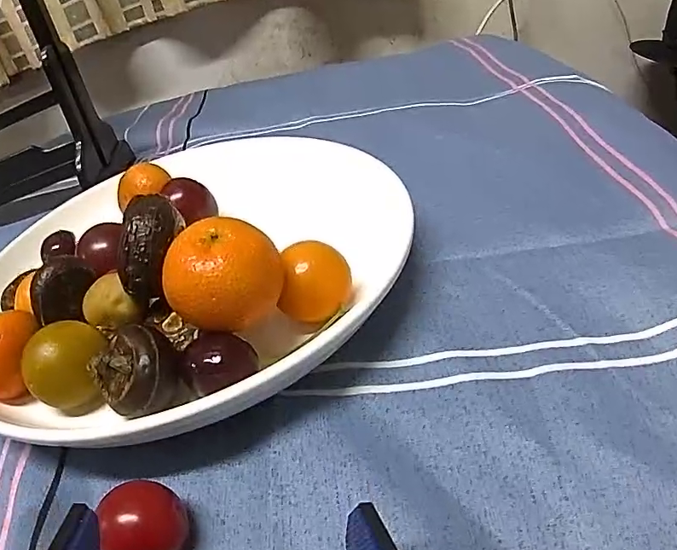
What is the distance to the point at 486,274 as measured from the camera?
0.806 ft

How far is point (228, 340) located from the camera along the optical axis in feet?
0.605

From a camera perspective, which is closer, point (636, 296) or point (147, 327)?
point (147, 327)

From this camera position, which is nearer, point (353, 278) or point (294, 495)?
point (294, 495)

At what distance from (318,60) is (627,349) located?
3.234 ft

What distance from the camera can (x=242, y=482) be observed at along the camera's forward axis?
17.1cm

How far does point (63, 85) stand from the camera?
0.368 m

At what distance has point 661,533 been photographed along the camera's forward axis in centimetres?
12.9

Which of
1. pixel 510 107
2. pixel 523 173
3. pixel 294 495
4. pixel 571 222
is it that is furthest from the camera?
pixel 510 107

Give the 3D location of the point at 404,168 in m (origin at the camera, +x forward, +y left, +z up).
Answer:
(0.352, -0.046, 0.073)

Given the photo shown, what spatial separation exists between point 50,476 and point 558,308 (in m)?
0.231

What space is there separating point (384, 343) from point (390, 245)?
0.043m

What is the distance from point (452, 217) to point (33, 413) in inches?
9.36

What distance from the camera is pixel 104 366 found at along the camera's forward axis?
0.181 m

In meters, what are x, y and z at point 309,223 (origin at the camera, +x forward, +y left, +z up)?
(0.294, 0.015, 0.029)

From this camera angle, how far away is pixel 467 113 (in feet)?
1.354

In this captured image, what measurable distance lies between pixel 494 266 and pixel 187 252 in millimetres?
147

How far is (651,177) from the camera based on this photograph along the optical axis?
0.282 meters

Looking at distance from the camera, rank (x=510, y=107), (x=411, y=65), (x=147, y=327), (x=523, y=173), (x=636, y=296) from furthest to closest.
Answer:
1. (x=411, y=65)
2. (x=510, y=107)
3. (x=523, y=173)
4. (x=636, y=296)
5. (x=147, y=327)

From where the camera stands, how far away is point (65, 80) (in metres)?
0.366

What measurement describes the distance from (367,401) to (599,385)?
0.092 metres

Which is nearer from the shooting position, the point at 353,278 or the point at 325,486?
the point at 325,486

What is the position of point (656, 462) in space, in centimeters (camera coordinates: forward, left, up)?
(14.9, -11.3, -5.6)
